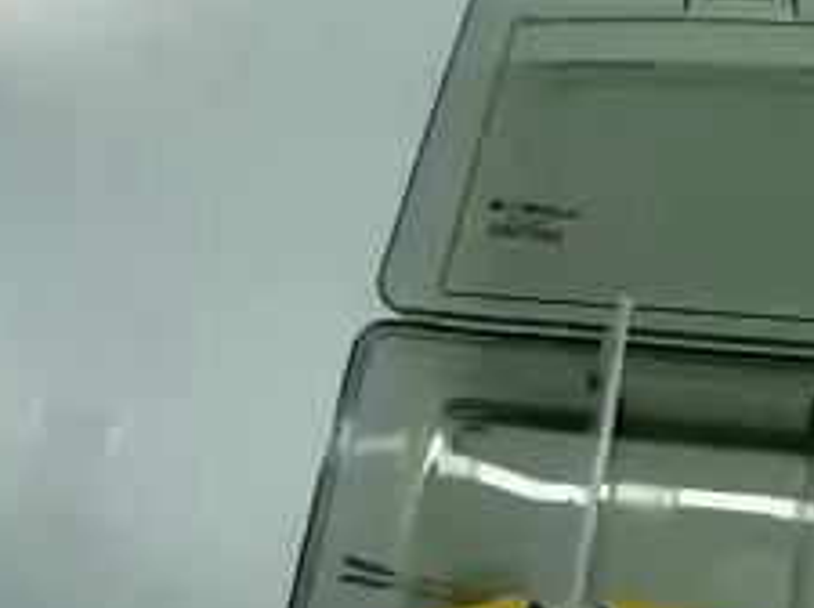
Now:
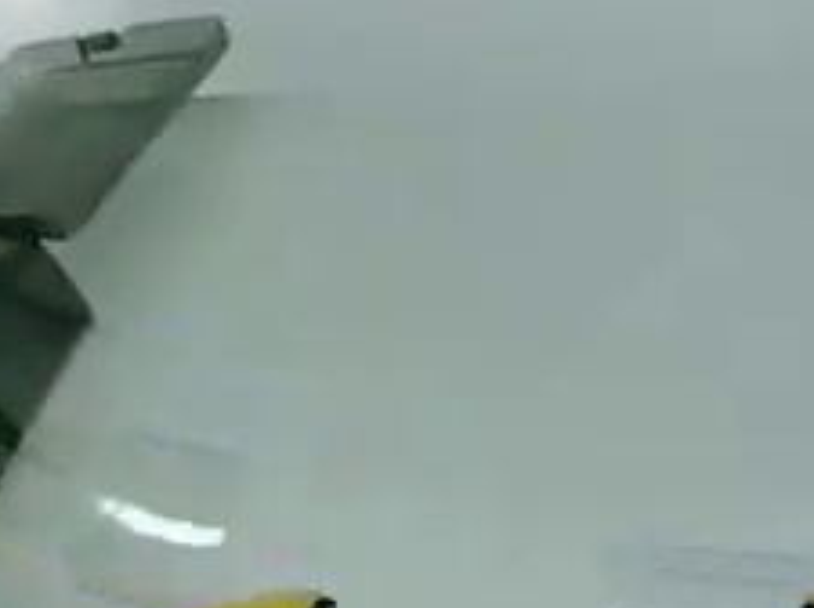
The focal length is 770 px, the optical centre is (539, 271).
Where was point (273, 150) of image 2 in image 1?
out of view
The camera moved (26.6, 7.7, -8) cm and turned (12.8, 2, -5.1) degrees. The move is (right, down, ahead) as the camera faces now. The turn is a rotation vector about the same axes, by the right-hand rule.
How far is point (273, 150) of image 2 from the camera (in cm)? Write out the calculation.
Same point in image 1: out of view, so can't triangulate
Estimated depth ~ 28.5 cm
